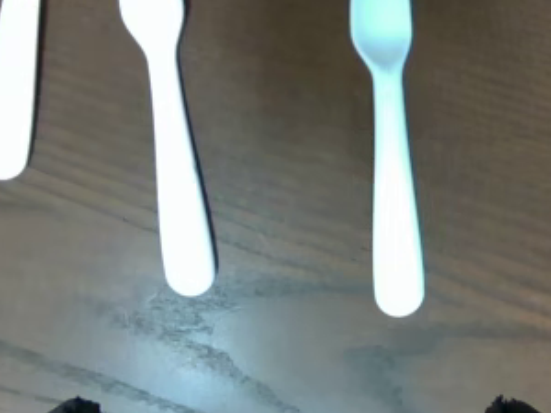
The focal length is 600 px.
measured depth of the surface at x=471, y=243 (millimetres) = 261
distance the surface at x=471, y=243 to the surface at x=46, y=278 (millimetres) = 188
camera range to the surface at x=164, y=270 (millimetres) = 263
Distance (the surface at x=256, y=11, the surface at x=243, y=230) (millimetres) = 92
depth reading for the surface at x=256, y=11 (millimetres) = 250
